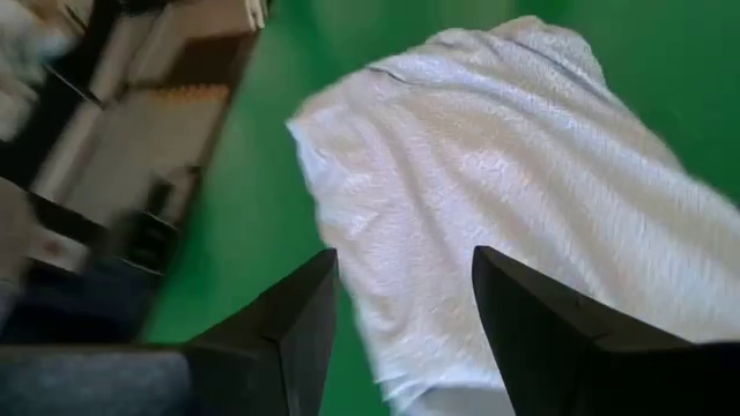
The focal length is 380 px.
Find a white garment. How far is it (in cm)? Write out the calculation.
Location: (474, 145)
Edge pixels: (327, 241), (679, 165)
Size in pixels = √((679 - 327)² + (241 - 165)²) = 360 px
Physical size ≈ 24.1 cm
Depth = focal length · physical size / size in pixels = 380 · 24.1 / 360 = 25.4 cm
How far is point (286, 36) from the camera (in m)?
0.451
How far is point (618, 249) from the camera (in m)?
0.221
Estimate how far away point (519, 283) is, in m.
0.082
